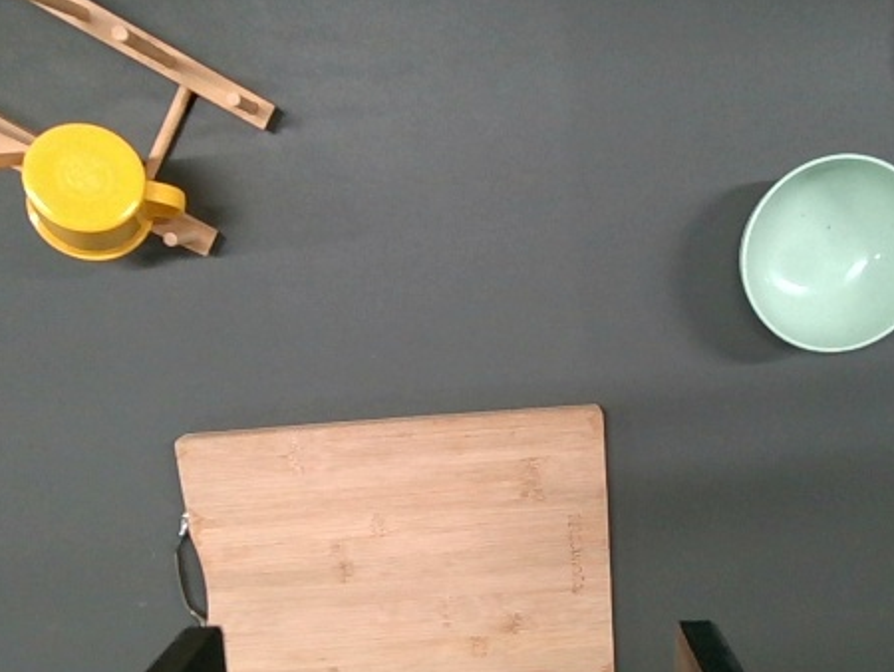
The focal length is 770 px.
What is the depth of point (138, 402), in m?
0.60
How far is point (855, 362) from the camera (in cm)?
59.5
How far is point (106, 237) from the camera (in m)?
0.48
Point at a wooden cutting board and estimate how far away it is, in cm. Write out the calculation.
Location: (414, 557)
Endpoints: (203, 572), (607, 544)
Span in pixels = √((607 − 203)² + (572 − 544)²) = 405 px
Actual span ≈ 32.4 cm
Distance from the camera = focal length × actual span / span in pixels = 770 × 32.4 / 405 = 61.6 cm
